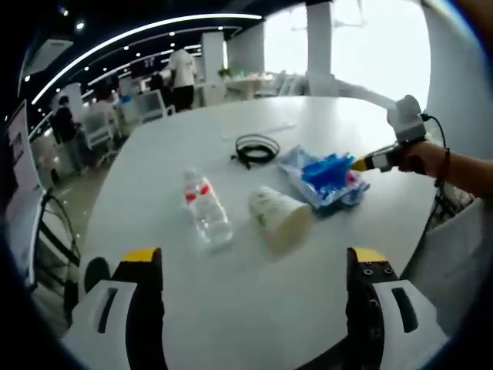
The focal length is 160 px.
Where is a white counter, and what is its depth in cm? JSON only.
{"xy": [323, 116], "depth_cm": 74.7}
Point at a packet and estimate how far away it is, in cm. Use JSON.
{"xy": [323, 179], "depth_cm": 29.2}
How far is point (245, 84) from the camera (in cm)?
332.5
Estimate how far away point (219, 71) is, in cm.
299.0
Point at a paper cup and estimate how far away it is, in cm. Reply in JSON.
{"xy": [279, 218], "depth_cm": 20.3}
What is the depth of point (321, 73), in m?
1.27
